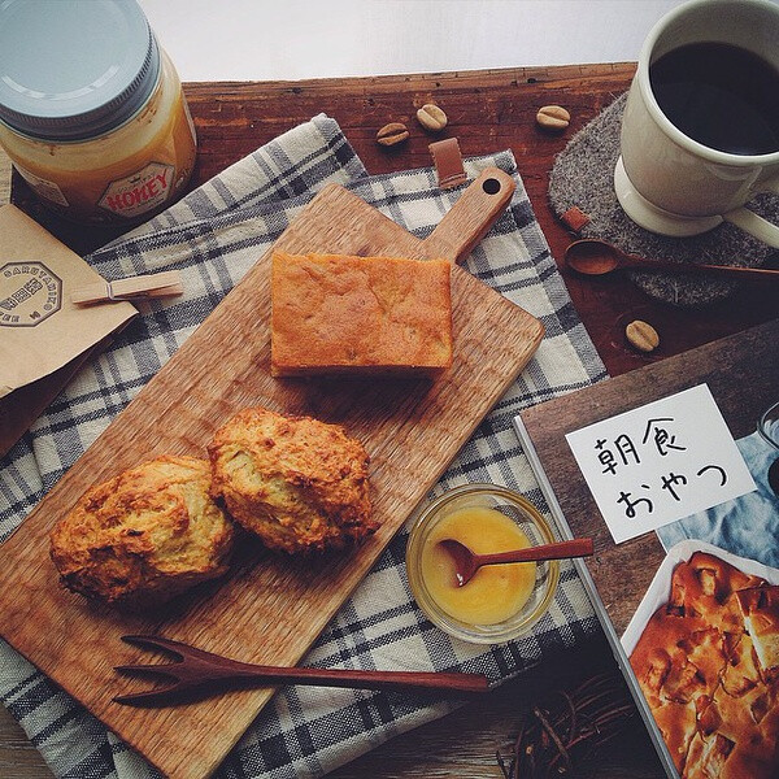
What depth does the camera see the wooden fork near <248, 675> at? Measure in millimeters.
Roughly 535 millimeters.

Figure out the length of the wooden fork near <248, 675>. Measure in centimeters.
I'd say 15.2 centimeters.

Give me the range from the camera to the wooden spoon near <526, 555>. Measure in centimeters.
That's 53.5 centimeters.

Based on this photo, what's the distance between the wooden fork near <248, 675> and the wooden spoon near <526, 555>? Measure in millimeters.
My estimate is 123 millimeters.

